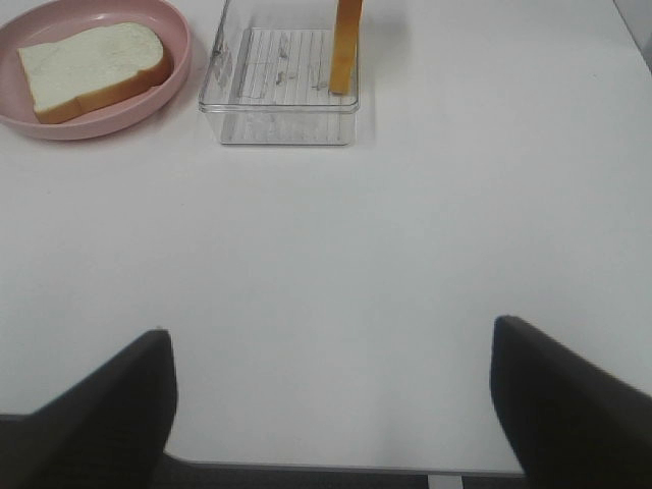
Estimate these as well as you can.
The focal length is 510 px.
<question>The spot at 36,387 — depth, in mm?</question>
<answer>Around 332 millimetres</answer>
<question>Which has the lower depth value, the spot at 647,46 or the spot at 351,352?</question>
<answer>The spot at 351,352</answer>
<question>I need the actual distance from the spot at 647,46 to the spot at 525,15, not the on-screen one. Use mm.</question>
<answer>Around 121 millimetres</answer>
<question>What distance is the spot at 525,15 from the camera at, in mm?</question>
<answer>Around 543 millimetres</answer>
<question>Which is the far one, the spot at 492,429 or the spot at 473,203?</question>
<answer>The spot at 473,203</answer>
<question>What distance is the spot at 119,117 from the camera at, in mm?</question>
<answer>Around 442 millimetres</answer>
